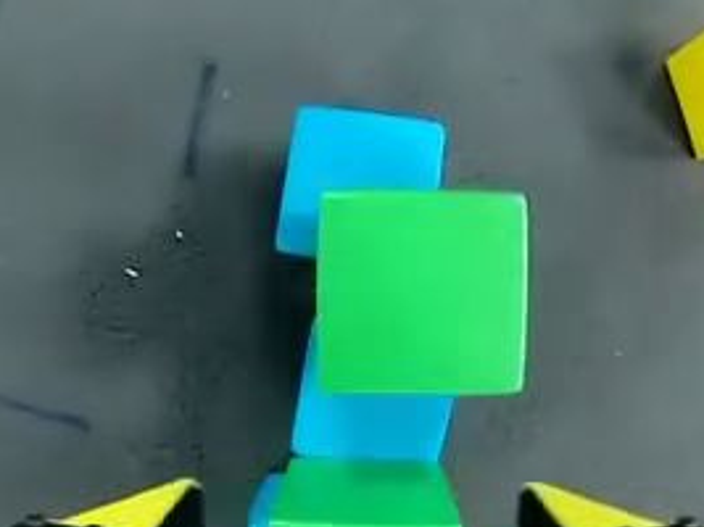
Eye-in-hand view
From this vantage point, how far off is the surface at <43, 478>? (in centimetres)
13.8
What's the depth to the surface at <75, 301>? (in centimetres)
13.8
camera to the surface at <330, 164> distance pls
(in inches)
4.2
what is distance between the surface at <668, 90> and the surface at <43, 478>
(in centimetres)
21.5
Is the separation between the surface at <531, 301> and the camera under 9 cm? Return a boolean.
False
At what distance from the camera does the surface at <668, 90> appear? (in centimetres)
13.5
